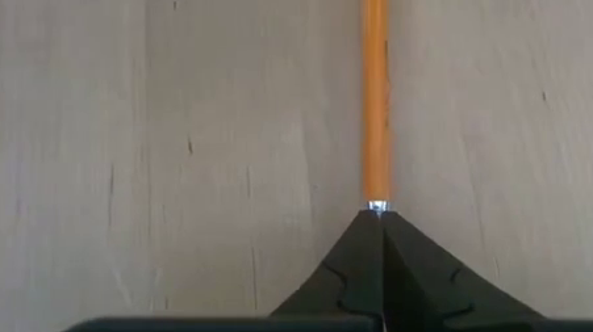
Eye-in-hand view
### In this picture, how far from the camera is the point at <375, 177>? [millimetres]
approx. 116 mm

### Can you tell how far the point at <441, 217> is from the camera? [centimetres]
approx. 11.4 cm

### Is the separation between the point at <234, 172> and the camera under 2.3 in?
no

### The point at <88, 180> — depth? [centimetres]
approx. 13.2 cm

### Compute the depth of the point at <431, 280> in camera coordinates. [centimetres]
approx. 6.7 cm

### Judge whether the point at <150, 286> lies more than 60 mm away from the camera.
yes

